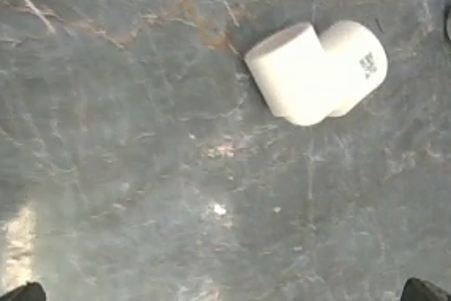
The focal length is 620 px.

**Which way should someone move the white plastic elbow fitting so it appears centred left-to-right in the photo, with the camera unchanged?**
Left

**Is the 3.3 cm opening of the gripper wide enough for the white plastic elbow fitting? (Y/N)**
N

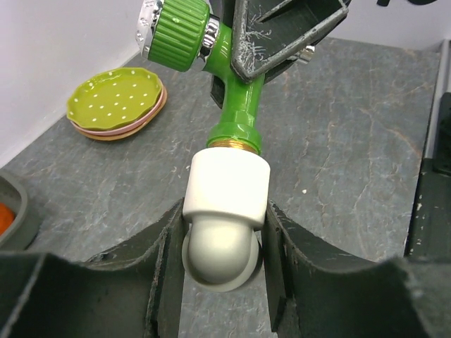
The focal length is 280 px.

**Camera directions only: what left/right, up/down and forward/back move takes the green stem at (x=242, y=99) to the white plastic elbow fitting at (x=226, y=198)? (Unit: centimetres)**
0.8 cm left, 4.9 cm down, 3.3 cm back

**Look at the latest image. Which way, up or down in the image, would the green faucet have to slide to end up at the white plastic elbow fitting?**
Down

